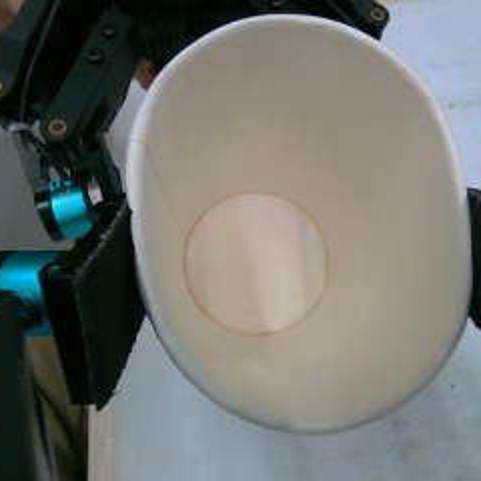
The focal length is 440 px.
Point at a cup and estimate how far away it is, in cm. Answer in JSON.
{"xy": [293, 219], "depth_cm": 16.4}
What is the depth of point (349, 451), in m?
0.216
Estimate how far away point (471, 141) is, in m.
0.356
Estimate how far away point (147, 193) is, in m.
0.096
